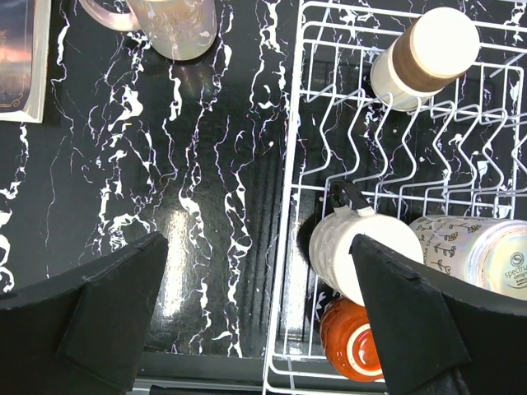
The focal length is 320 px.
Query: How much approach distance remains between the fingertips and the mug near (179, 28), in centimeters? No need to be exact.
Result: 25 centimeters.
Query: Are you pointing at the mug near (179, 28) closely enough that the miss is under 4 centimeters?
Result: No.
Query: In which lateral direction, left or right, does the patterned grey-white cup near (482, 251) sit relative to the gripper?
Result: Right.
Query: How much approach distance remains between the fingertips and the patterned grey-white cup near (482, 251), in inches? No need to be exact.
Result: 2 inches.
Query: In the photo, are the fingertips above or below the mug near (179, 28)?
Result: Below.
